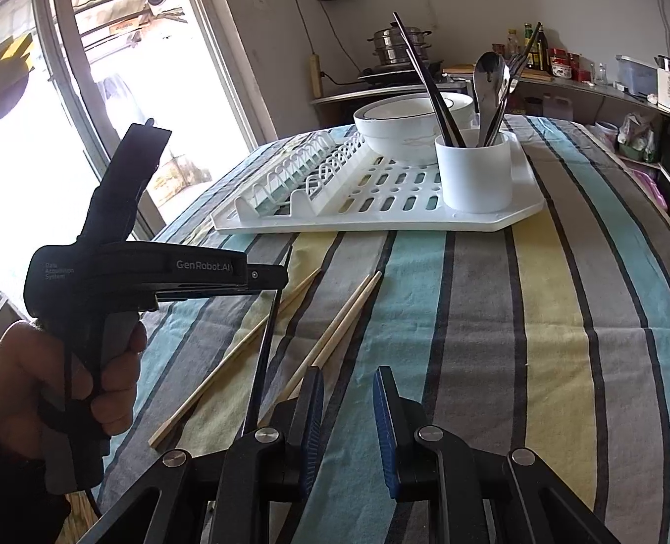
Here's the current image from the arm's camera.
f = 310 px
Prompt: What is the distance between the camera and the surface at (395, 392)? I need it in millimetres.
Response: 97 millimetres

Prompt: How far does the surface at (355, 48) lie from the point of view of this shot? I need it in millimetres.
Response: 1393 millimetres

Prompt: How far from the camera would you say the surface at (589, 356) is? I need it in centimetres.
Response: 12.8 centimetres

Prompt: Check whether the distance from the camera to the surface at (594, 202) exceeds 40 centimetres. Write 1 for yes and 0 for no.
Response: 0

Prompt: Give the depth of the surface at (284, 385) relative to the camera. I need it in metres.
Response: 0.179 metres

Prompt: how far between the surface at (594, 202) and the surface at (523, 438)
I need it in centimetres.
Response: 26.4 centimetres

